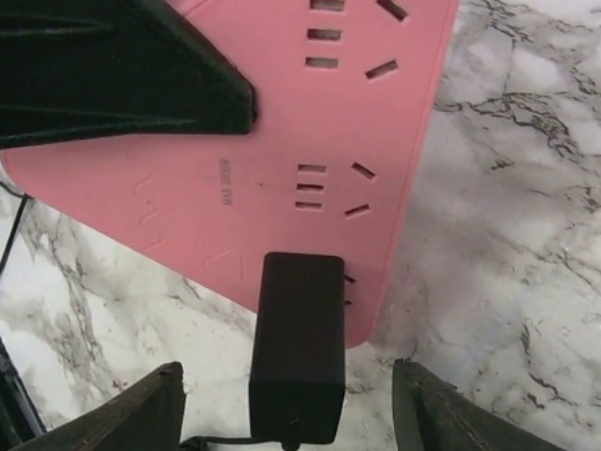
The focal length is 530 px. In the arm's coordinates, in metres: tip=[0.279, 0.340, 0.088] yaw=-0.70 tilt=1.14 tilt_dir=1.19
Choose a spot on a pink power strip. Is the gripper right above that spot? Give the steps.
Pink power strip: at (340, 57)
Spot straight below the gripper: (290, 375)
Offset right in the image ≈ 0.035 m
Offset up in the image ≈ 0.070 m
Image right, in the arm's axes = (cos(yaw), sin(yaw)) = (cos(-0.70), sin(-0.70)) = (0.765, -0.644)
Image up, in the arm's axes = (-sin(yaw), cos(yaw)) = (0.644, 0.765)
Move = offset right × image right + offset up × image up = 0.035 × (0.765, -0.644) + 0.070 × (0.644, 0.765) = (0.072, 0.031) m
Goal = tip + move = (0.279, 0.340) + (0.072, 0.031) = (0.351, 0.371) m
Distance to move = √(0.072² + 0.031²) = 0.078 m
Lined up (within 0.02 m)? 0.078 ≥ 0.02, so no
